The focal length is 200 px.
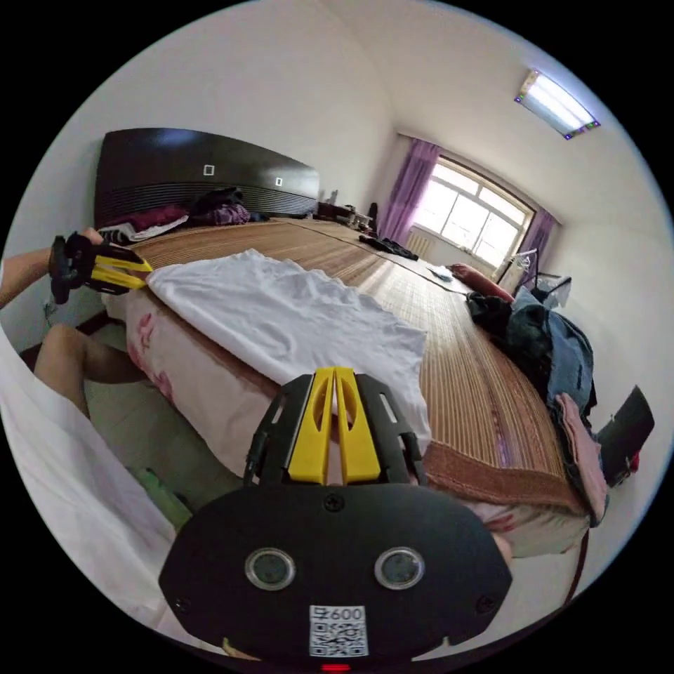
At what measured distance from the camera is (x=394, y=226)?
4937 mm

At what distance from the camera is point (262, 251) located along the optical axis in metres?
0.833

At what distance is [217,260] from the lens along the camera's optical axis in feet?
1.968

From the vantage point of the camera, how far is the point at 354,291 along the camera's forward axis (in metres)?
0.684

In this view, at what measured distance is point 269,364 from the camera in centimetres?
33.7

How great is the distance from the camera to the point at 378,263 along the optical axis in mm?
1244

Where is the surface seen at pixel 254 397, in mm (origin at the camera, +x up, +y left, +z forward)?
(-87, 132, 312)

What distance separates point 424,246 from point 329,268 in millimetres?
5569

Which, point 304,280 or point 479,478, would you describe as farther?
point 304,280

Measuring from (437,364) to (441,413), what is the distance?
18.9 cm

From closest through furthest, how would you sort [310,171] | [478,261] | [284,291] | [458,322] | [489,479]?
1. [489,479]
2. [284,291]
3. [458,322]
4. [310,171]
5. [478,261]

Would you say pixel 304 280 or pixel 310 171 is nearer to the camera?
pixel 304 280

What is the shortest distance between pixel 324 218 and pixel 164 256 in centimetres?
282.8

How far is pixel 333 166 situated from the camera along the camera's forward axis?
2.642m

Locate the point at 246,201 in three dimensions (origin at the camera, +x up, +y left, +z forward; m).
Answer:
(1.494, 0.897, 1.636)

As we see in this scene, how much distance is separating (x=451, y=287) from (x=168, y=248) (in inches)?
73.10

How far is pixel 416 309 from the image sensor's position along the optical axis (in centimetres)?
81.4

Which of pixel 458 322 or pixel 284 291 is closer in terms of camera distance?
pixel 284 291

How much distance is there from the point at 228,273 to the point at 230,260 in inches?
4.89

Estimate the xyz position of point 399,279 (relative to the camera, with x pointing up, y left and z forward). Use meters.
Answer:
(0.388, -0.396, 1.100)

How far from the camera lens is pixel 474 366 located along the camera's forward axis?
0.579m

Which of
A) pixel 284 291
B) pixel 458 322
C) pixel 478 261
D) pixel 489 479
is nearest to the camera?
pixel 489 479

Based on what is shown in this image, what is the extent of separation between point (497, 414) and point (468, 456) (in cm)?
21.8
